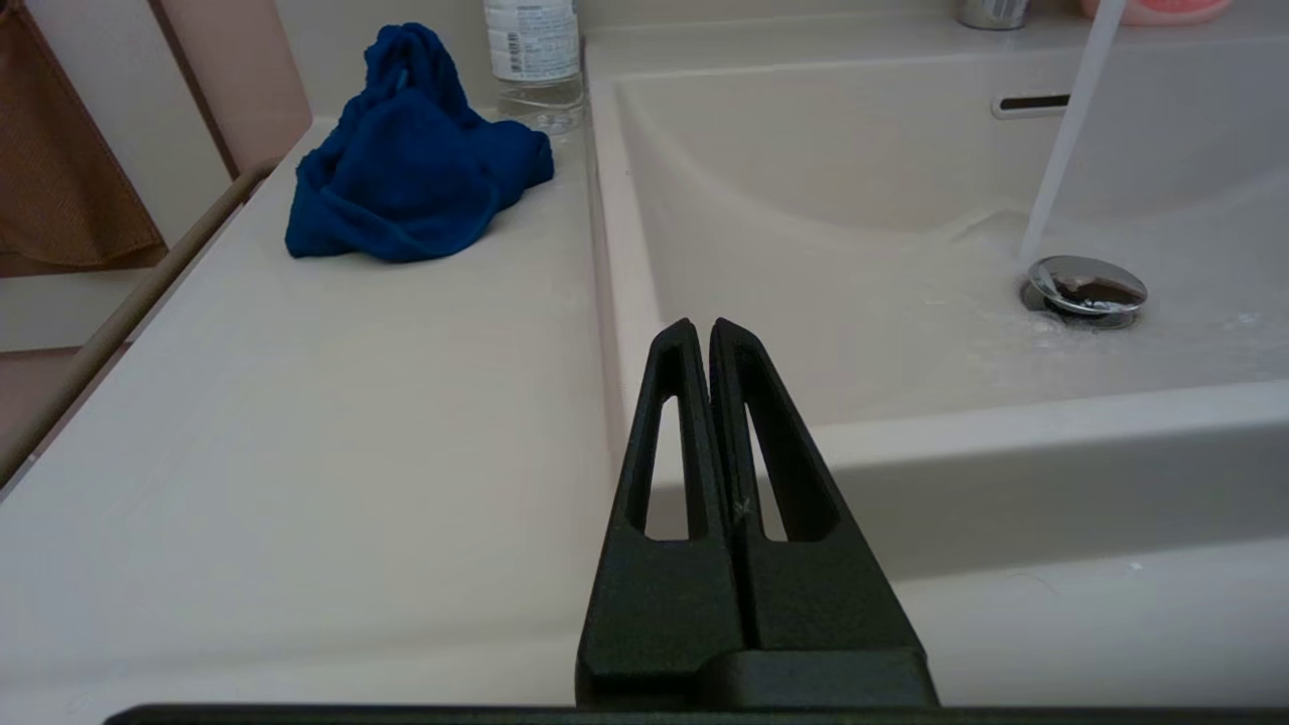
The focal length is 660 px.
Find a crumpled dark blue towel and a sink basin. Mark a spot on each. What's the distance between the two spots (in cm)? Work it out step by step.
Crumpled dark blue towel: pixel (408, 166), depth ≈ 34.6 cm
Sink basin: pixel (856, 202), depth ≈ 46.4 cm
Offset in the image plane ≈ 27.4 cm
Depth offset = 46.4 - 34.6 = 11.8 cm
Total distance = √(offset in the image plane² + depth offset²) = √(27.4² + 11.8²) = 29.8 cm
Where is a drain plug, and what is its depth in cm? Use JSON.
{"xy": [1087, 288], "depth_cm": 41.2}
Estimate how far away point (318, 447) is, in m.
0.249
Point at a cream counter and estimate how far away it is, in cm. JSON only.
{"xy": [303, 403], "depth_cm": 26.8}
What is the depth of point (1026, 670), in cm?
18.4
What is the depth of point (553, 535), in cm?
21.7
